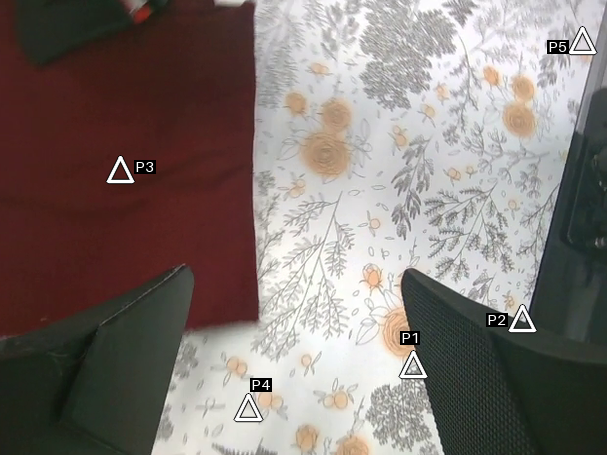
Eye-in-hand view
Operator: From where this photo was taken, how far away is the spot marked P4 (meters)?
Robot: It's about 0.289 meters away.
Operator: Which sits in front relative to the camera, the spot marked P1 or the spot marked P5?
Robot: It's the spot marked P1.
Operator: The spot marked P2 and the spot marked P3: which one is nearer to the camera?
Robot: Closer: the spot marked P3
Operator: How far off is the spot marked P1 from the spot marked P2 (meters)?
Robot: Estimated: 0.119 meters.
